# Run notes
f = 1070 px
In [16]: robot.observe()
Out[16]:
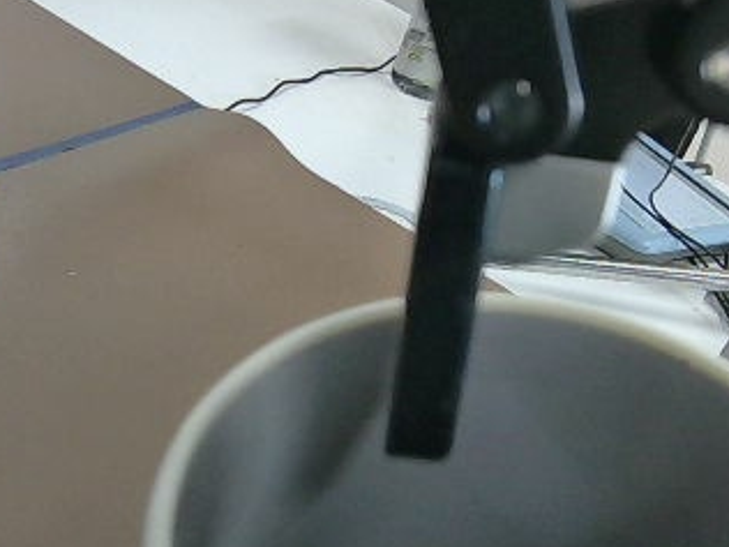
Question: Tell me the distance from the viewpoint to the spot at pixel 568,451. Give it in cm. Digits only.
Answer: 17.6

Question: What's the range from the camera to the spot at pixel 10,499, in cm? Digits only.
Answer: 39.7

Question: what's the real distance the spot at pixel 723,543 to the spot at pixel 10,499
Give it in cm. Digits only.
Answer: 30.4

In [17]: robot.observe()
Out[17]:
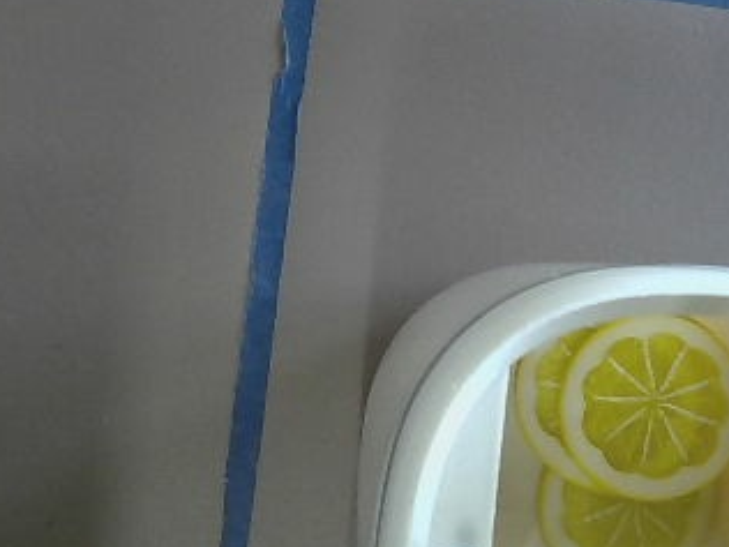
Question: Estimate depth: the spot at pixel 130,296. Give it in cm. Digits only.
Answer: 33.8

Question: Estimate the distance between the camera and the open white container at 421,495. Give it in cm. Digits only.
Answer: 20.9

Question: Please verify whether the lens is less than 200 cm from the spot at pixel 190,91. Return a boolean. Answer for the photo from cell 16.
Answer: true

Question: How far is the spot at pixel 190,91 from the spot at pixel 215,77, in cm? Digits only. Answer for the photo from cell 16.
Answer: 5.1

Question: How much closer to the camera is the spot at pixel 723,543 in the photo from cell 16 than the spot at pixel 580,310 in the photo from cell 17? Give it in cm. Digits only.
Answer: 4.9

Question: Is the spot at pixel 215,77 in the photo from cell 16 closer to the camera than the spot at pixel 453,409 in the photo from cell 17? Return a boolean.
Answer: false

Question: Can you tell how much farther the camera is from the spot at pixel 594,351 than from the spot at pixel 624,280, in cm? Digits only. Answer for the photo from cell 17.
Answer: 11.8

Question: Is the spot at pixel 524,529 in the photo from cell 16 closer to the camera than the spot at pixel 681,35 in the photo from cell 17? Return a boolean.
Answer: true

